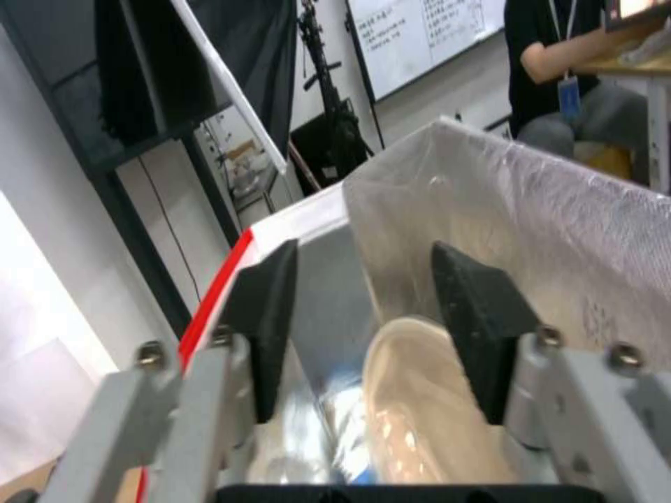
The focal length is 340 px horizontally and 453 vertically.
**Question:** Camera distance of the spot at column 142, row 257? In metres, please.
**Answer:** 0.839

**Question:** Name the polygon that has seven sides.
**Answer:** A heptagon

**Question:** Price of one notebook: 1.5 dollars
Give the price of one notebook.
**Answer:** One notebook costs 1.5 dollars.

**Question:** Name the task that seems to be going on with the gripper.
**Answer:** Reaching into a container for items

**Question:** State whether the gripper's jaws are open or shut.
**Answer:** The gripper's jaws are open.

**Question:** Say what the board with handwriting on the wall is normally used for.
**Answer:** It is normally used for writing notes that can be wiped off.

